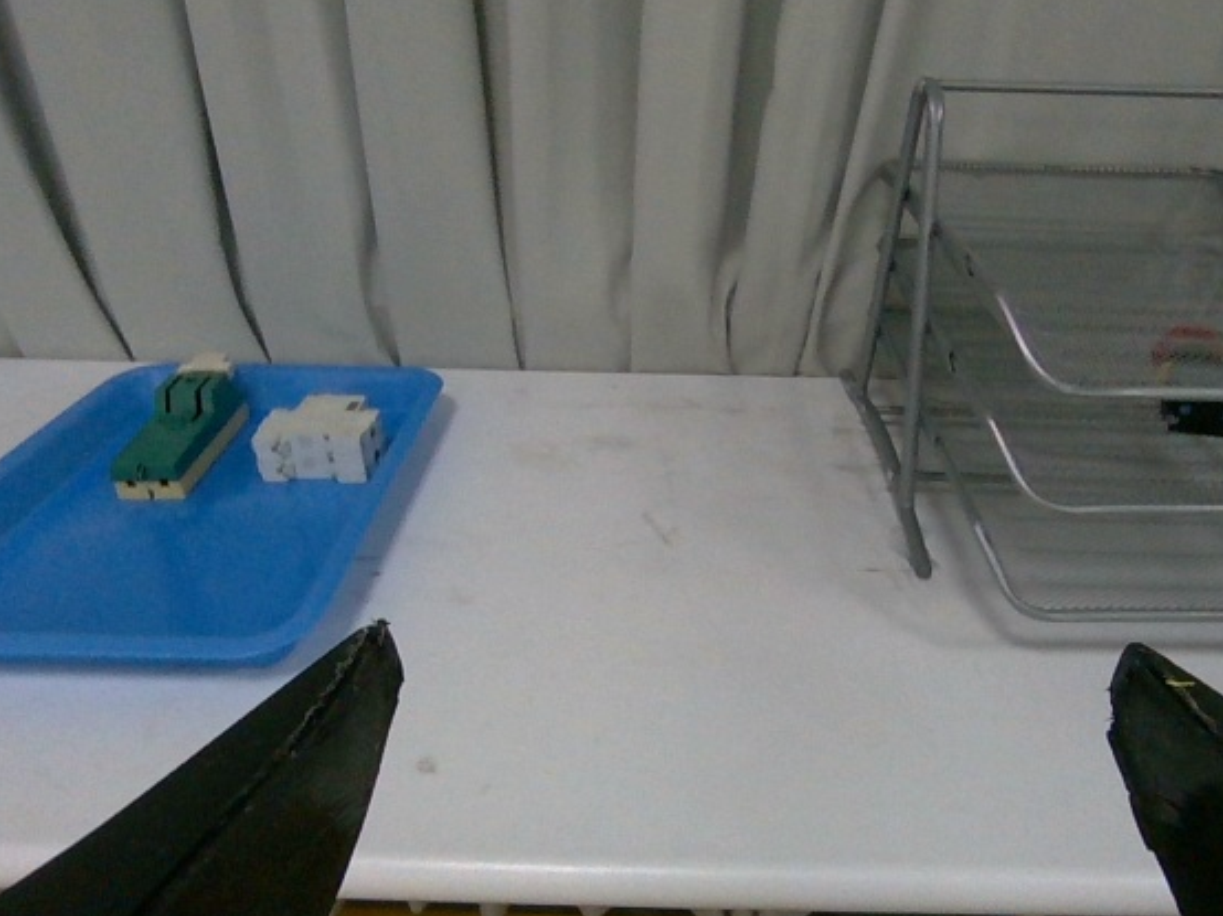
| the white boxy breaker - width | 87 millimeters |
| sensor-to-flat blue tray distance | 563 millimeters |
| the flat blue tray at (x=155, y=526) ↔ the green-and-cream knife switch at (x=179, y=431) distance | 80 millimeters |
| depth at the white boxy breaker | 595 millimeters |
